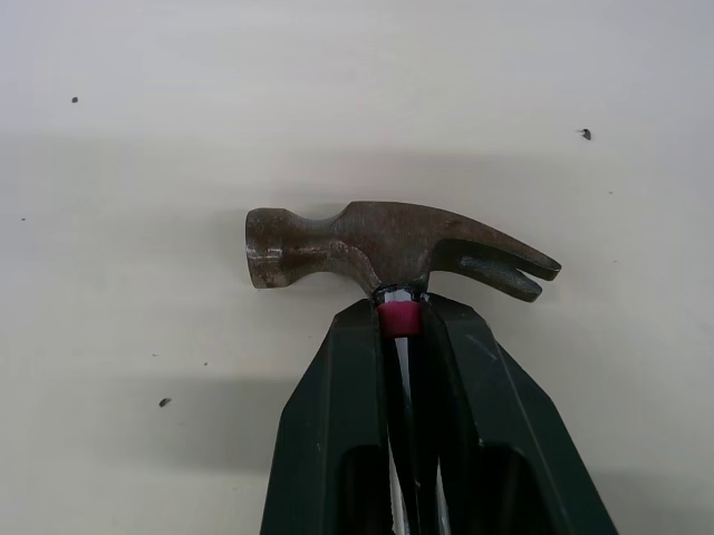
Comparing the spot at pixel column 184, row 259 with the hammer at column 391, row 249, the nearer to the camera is the hammer at column 391, row 249.
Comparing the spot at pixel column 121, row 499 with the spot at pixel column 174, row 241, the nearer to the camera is the spot at pixel column 121, row 499.
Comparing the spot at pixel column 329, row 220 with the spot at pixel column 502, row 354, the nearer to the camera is the spot at pixel column 502, row 354.
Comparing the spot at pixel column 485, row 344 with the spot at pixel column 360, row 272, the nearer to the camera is the spot at pixel column 485, row 344.
